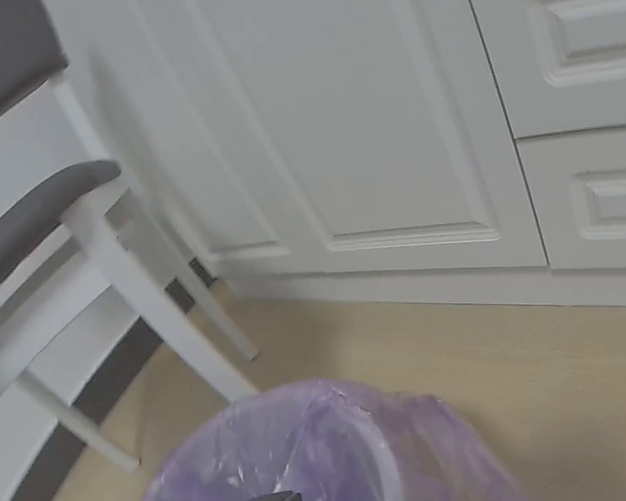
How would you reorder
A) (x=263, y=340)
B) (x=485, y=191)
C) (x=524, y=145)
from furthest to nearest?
(x=263, y=340) → (x=485, y=191) → (x=524, y=145)

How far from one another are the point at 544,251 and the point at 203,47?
52.6cm

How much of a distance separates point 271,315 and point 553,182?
676 mm

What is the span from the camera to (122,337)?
1074 millimetres

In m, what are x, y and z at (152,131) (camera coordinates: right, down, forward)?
(-0.300, -0.213, 0.773)

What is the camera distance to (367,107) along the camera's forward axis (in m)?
0.47

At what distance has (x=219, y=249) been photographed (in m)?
0.92

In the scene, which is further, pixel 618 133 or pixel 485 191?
pixel 485 191

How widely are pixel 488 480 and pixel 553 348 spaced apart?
0.30 metres

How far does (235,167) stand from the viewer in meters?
0.69

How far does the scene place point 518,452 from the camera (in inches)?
14.57

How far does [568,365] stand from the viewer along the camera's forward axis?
1.347 feet

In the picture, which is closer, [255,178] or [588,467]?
[588,467]

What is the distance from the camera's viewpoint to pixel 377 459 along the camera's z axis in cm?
20.5

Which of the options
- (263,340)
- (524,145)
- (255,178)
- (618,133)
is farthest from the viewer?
(263,340)

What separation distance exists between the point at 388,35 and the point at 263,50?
17.5 centimetres

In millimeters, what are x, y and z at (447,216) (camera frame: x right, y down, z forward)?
(166, -45, 498)

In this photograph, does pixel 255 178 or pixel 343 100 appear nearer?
pixel 343 100

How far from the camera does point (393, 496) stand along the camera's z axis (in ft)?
0.59

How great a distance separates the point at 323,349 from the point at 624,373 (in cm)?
49.4

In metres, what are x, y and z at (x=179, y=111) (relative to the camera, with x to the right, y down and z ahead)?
(-0.223, -0.220, 0.682)

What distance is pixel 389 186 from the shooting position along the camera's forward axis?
524 millimetres

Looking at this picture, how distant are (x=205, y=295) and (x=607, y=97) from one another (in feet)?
2.25
